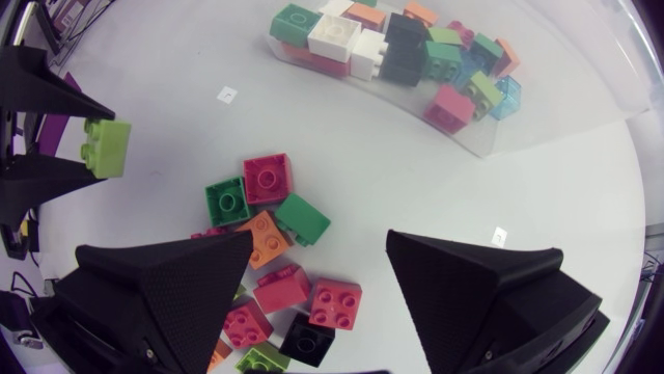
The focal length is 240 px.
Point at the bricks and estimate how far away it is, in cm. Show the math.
Location: (280, 224)
Edge pixels: (281, 204), (320, 237)
Size in the image = √((320 − 281)² + (237 − 204)²) = 51 px
True size ≈ 3.2 cm
Depth = focal length × true size ÷ size in the image = 240 × 3.2 ÷ 51 = 15.1 cm
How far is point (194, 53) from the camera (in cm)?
22.1
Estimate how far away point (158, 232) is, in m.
0.181
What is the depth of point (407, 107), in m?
0.177
